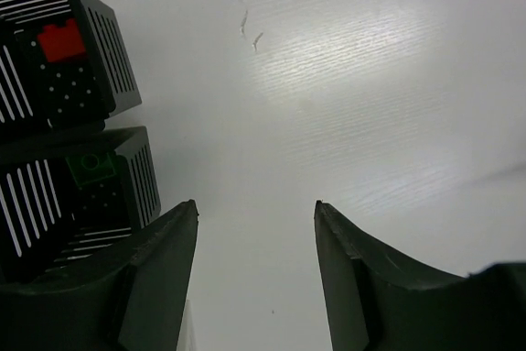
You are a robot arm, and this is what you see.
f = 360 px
To drag a selection box from the center of the green brick at pixel (x=88, y=166) to the center of the red brick at pixel (x=63, y=39) in top-origin pixel coordinates, would the y displacement be positive or negative?

Negative.

To find the green brick at pixel (x=88, y=166) in a copy of this photo rotated 180 degrees, should you look on the right or left?

Right.

